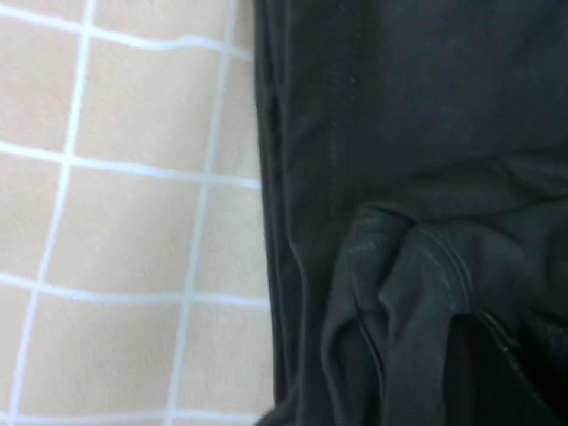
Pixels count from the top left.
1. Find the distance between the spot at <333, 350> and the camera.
148 mm.
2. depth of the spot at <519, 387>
85 mm.
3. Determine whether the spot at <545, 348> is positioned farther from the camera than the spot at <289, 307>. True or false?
False.
